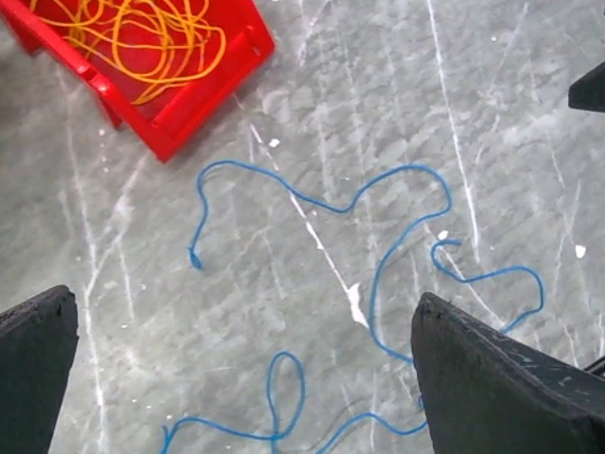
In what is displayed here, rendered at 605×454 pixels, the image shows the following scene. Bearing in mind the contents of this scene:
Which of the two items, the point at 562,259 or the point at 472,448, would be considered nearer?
the point at 472,448

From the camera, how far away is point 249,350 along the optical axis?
392 millimetres

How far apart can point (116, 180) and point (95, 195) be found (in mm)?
18

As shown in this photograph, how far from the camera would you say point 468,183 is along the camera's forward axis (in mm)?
440

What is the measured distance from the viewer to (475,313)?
418 millimetres

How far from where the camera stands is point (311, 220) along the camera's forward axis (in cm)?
41.8

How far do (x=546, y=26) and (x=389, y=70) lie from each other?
0.141 metres

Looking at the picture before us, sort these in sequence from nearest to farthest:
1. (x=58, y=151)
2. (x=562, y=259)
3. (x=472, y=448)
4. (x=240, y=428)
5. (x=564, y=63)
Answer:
1. (x=472, y=448)
2. (x=240, y=428)
3. (x=58, y=151)
4. (x=562, y=259)
5. (x=564, y=63)

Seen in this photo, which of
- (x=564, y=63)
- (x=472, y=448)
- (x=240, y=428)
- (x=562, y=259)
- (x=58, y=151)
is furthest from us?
(x=564, y=63)

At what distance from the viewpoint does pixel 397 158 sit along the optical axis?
43.7cm

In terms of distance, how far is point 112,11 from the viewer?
404mm

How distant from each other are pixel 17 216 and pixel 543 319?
1.270 ft

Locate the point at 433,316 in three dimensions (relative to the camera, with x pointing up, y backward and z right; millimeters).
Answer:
(-21, -132, 30)

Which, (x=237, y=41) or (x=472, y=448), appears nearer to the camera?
(x=472, y=448)

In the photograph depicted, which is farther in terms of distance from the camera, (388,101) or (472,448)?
(388,101)

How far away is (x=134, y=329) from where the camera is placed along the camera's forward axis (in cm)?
38.5

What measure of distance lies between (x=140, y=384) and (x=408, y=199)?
9.22 inches

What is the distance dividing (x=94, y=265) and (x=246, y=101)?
165 mm

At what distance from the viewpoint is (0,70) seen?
41.3 cm

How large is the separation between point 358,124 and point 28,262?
0.262 m

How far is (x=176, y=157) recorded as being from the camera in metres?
0.415

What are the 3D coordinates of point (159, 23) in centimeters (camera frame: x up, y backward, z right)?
(14.5, -39.9, -10.2)

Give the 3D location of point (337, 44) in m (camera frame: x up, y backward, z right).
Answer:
(0.144, -0.452, 0.027)
